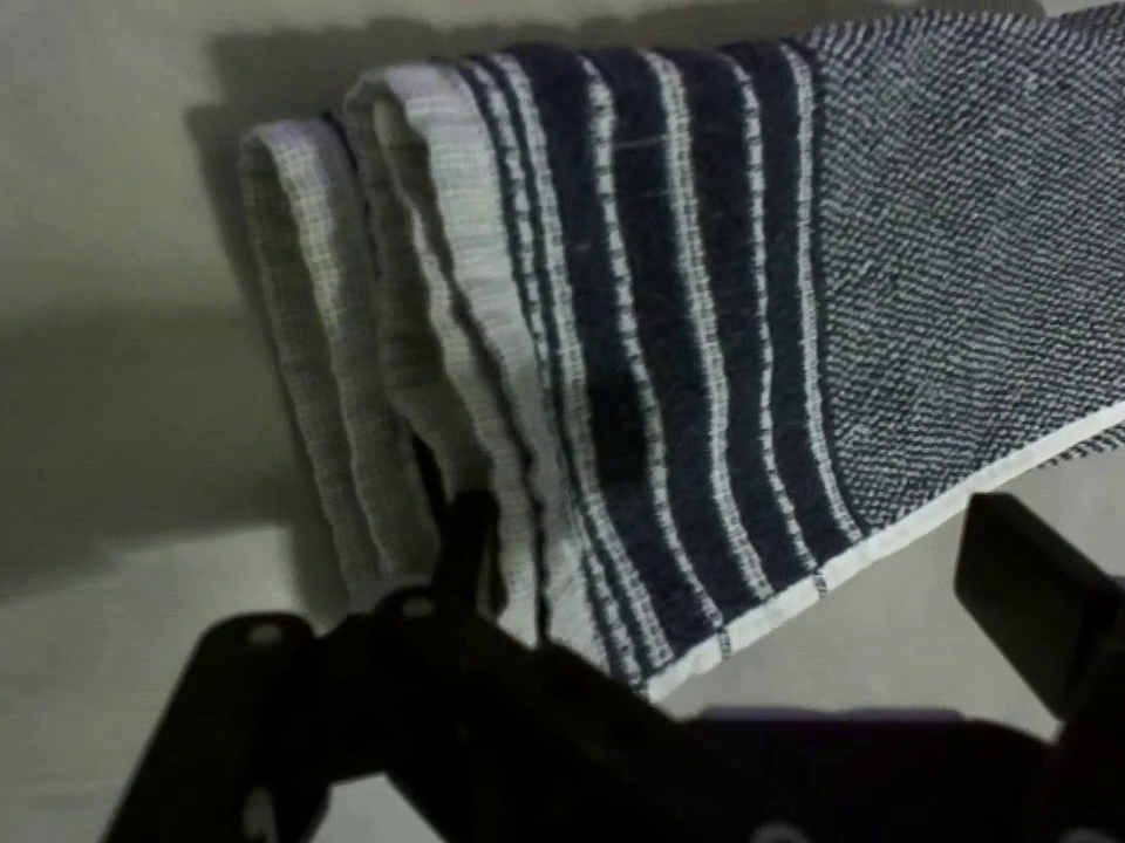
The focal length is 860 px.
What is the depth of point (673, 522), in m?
0.20
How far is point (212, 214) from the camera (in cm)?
16.6
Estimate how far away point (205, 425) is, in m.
0.17
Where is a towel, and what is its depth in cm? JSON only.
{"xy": [1006, 258], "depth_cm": 26.4}
